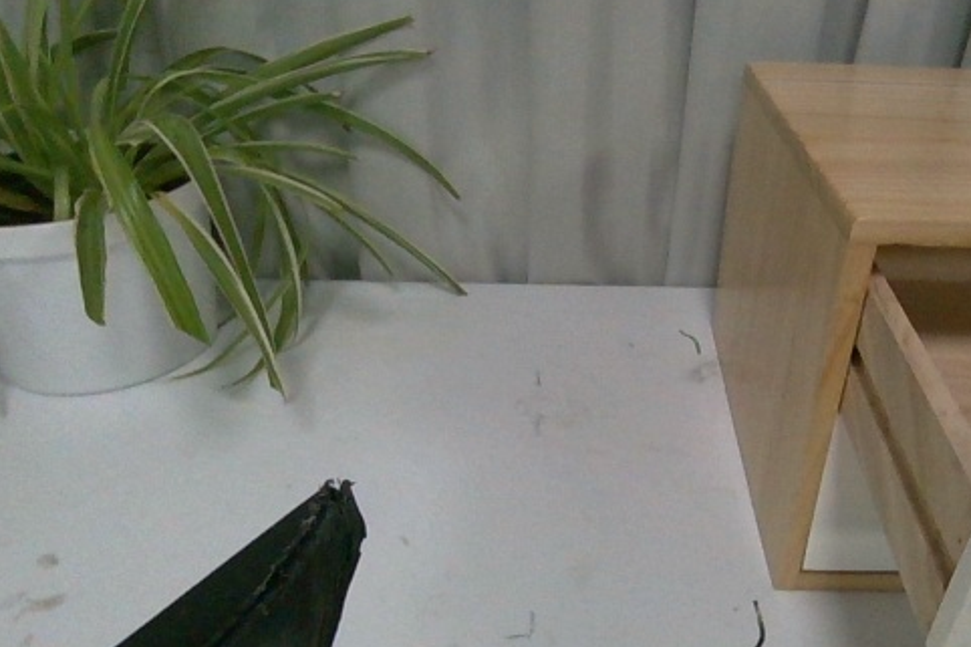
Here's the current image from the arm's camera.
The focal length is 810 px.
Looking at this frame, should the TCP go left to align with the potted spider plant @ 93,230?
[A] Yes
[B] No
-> A
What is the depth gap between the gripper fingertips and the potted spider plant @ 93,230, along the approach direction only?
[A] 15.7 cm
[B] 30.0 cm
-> B
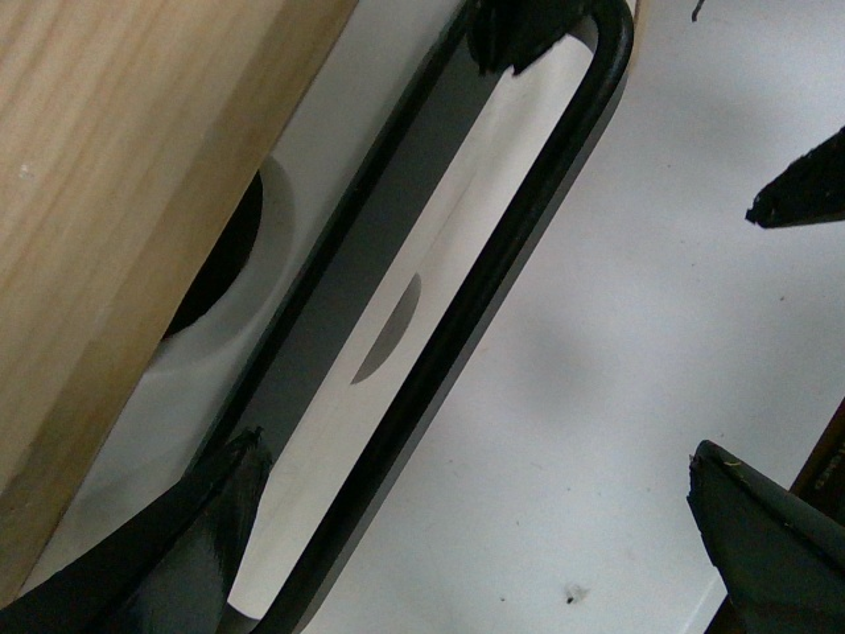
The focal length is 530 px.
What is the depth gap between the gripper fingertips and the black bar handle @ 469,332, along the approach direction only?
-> 0.8 cm.
